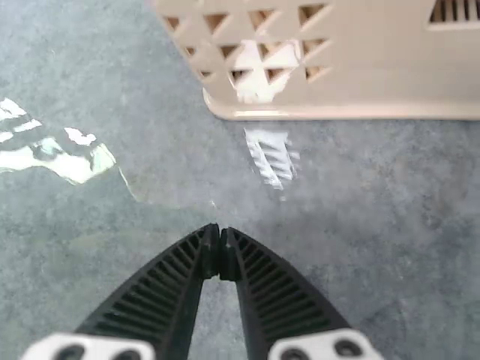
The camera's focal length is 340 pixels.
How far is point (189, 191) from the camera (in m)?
0.173
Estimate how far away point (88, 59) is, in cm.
22.0
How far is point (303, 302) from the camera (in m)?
0.090
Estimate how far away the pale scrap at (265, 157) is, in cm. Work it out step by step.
Real size ≈ 1.8 cm
Endpoints: (254, 164), (287, 146)
Size in pixels = √((287 − 254)² + (164 − 146)²) = 38 px
Depth = focal length × real size ÷ size in pixels = 340 × 1.8 ÷ 38 = 16.1 cm
